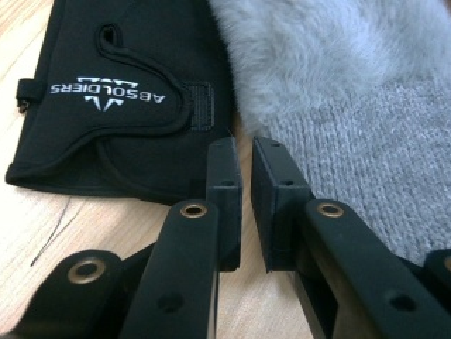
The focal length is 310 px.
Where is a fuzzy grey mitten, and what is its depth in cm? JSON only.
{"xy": [354, 68], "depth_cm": 15.4}
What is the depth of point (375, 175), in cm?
12.5
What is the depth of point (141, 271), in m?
0.069
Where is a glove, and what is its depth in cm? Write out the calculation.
Position in the image: (126, 99)
Opposite edges: (19, 86), (233, 106)
Apparent size = √((233 - 19)² + (106 - 86)²) = 215 px
True size ≈ 9.7 cm
Distance = focal length · true size / apparent size = 310 · 9.7 / 215 = 14.0 cm
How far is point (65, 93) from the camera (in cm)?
13.1
